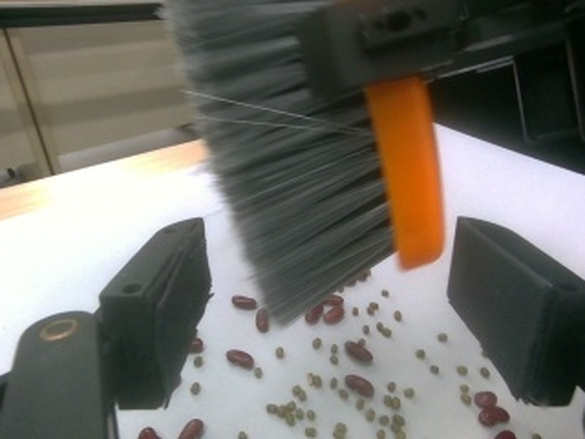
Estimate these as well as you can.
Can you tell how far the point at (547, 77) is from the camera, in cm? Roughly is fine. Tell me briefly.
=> In camera coordinates, the point at (547, 77) has a depth of 13 centimeters.
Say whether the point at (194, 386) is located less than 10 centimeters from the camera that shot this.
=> No
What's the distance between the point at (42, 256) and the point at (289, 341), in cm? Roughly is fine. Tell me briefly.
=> The point at (42, 256) and the point at (289, 341) sit about 19 centimeters from each other.
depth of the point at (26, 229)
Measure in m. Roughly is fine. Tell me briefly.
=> From the viewpoint of this photo, the point at (26, 229) is 0.31 meters away.
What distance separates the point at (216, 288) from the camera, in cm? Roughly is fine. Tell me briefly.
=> The point at (216, 288) lies at roughly 27 centimeters from the camera.
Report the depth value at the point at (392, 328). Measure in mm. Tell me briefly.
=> Seen from the camera, the point at (392, 328) lies at a depth of 242 millimeters.
